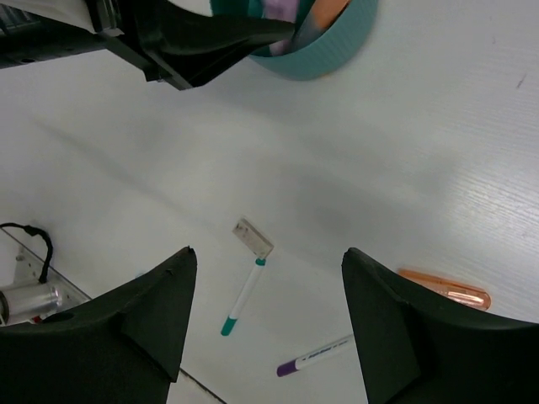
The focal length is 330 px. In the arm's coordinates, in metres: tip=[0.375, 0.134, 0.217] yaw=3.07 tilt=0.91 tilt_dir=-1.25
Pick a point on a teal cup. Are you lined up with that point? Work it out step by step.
Teal cup: at (321, 58)
Where the gripper would land, going straight down: (366, 218)
Gap right in the picture ≈ -0.028 m
Gap up in the picture ≈ 0.151 m
Picture right, in the arm's axes = (cos(yaw), sin(yaw)) = (cos(3.07), sin(3.07)) = (-0.997, 0.072)
Picture up, in the arm's axes = (-sin(yaw), cos(yaw)) = (-0.072, -0.997)
Move = gap right × picture right + gap up × picture up = -0.028 × (-0.997, 0.072) + 0.151 × (-0.072, -0.997) = (0.017, -0.153) m
Goal = tip + move = (0.375, 0.134) + (0.017, -0.153) = (0.392, -0.019) m
Length of the move = √(0.017² + (-0.153)²) = 0.154 m
Lined up (within 0.02 m)? 0.154 ≥ 0.02, so no
